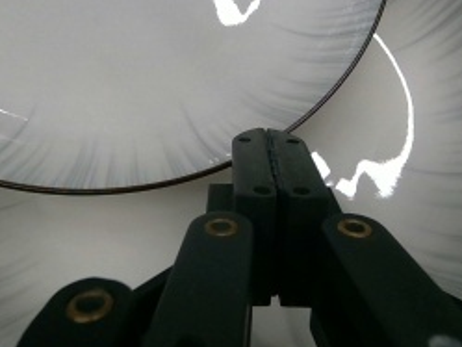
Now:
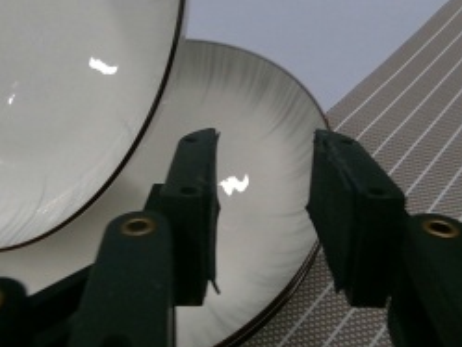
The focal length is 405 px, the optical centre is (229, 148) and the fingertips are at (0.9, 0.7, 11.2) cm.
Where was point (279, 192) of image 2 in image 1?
[429, 136]
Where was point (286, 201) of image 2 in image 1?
[440, 153]
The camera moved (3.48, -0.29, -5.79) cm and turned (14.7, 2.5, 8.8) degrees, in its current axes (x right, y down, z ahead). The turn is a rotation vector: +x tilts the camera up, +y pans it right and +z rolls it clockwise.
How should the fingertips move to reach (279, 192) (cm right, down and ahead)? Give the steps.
Same point in image 1: (429, 136)
Lens distortion: small
Corrected for the turn = (429, 136) rotated by (-14.7, -2.5, -8.8) degrees = (414, 211)
Parallax in x = 414 - 279 = 135 px
Pixels from centre = 414 - 229 = 185 px
Depth = (focal length · move right - pixels from centre · move ahead) / parallax = (405 · 3.48 - 185 · (-5.79)) / 135 = (1409.4 - (-1071.15)) / 135 = 2480.55 / 135 = 18.4 cm
Right of the camera = (x - centre x) · depth / focal length = (279 - 229) · 18.4 / 405 = 2.3 cm
Down from the camera = (y - centre y) · depth / focal length = (192 - 148) · 18.4 / 405 = 2.0 cm
Offset = (right, down, depth) - fingertips = (2.3, 2.0, 18.4) - (0.9, 0.7, 11.2) = (1.4, 1.3, 7.2) cm
Between the fingers? no
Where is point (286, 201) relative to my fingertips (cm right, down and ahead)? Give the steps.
Same point in image 1: (440, 153)
Lens distortion: small
Corrected for the turn = (440, 153) rotated by (-14.7, -2.5, -8.8) degrees = (429, 226)
Parallax in x = 429 - 286 = 143 px
Pixels from centre = 429 - 229 = 200 px
Depth = (focal length · move right - pixels from centre · move ahead) / parallax = (405 · 3.48 - 200 · (-5.79)) / 143 = (1409.4 - (-1158)) / 143 = 2567.4 / 143 = 18.0 cm
Right of the camera = (x - centre x) · depth / focal length = (286 - 229) · 18.0 / 405 = 2.5 cm
Down from the camera = (y - centre y) · depth / focal length = (201 - 148) · 18.0 / 405 = 2.4 cm
Offset = (right, down, depth) - fingertips = (2.5, 2.4, 18.0) - (0.9, 0.7, 11.2) = (1.6, 1.7, 6.8) cm
Between the fingers? no
